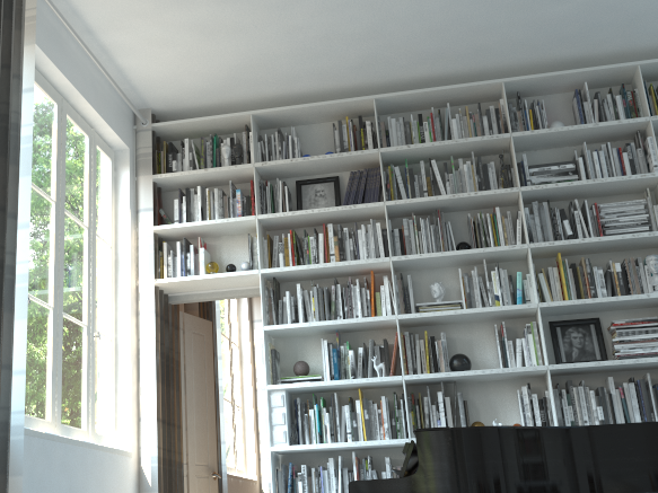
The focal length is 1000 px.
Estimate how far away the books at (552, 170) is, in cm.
646.5
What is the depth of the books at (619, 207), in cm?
627.9
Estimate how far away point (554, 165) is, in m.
6.467
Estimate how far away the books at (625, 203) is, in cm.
629.0
